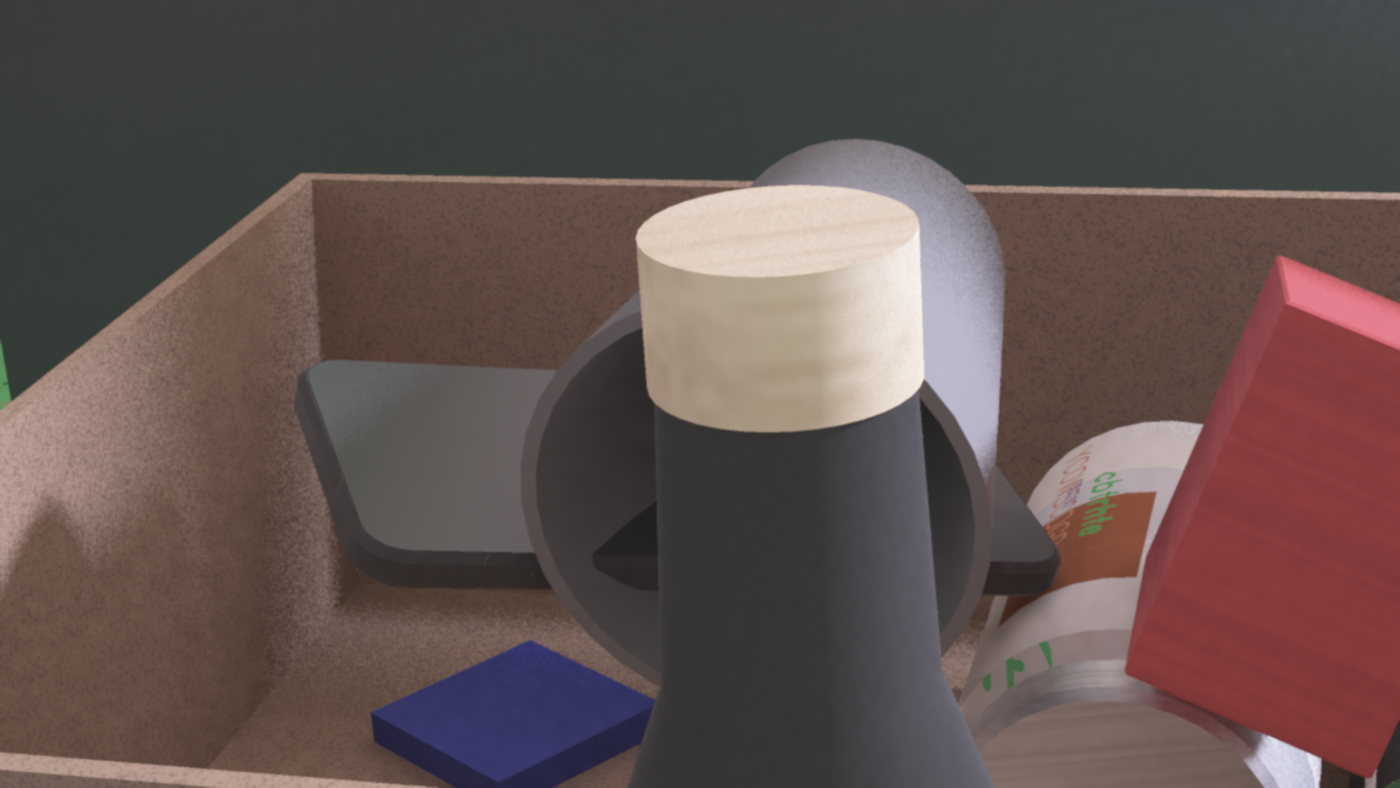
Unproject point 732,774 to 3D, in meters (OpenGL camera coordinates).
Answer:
(0.004, -0.041, -0.289)

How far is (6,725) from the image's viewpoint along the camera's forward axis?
1.804 feet

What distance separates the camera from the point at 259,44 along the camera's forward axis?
1065 mm

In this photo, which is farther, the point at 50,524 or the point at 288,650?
the point at 288,650

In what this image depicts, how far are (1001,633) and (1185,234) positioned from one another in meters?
0.137

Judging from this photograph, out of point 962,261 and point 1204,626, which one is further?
point 962,261

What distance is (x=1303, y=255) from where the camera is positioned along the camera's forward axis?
2.075ft

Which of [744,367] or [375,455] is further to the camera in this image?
[375,455]

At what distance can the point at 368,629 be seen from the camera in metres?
0.709

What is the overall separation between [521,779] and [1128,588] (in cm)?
16.0

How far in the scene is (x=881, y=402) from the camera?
277mm

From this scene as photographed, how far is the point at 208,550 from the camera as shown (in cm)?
64.0

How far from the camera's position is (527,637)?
69.8cm

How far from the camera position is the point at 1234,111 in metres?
1.066

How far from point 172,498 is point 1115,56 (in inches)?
21.58

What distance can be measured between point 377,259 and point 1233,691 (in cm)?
31.8

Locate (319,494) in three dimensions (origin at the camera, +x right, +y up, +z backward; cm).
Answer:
(-10.1, -2.7, -70.5)
